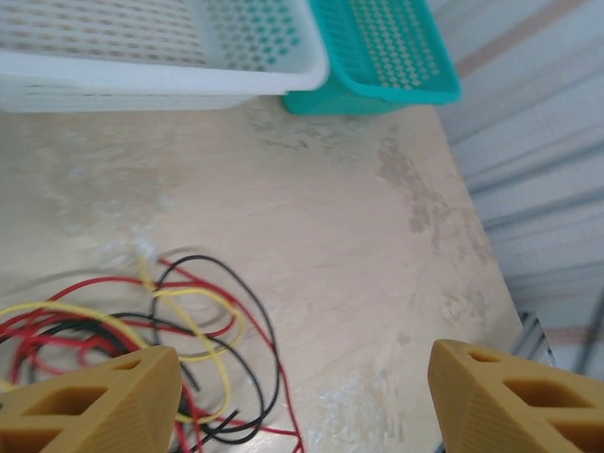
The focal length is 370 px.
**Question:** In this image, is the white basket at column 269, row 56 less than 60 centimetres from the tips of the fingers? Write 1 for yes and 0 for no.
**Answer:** 1

